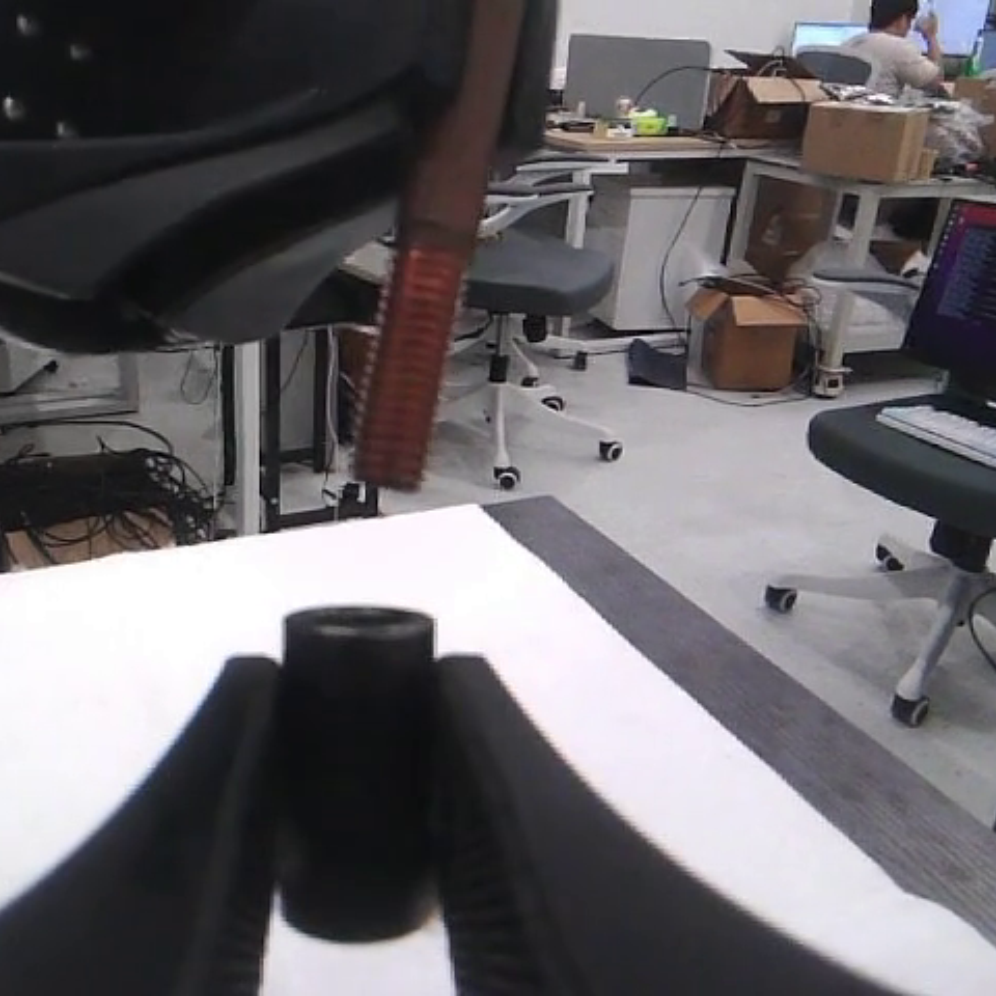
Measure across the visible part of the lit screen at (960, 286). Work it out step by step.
Actual size ≈ 30.6 cm
Edges: (960, 202), (960, 374)
Size in the image = 374 − 202 = 172 px
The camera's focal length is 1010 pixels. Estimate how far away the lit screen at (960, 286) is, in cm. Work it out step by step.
Depth = focal length × actual size / size in the image = 1010 × 30.6 / 172 = 179.7 cm
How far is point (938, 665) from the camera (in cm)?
170.8
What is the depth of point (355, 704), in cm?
10.6
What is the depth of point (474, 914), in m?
0.094
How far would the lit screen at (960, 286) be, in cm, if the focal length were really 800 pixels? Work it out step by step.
Depth = focal length × actual size / size in the image = 800 × 30.6 / 172 = 142.3 cm
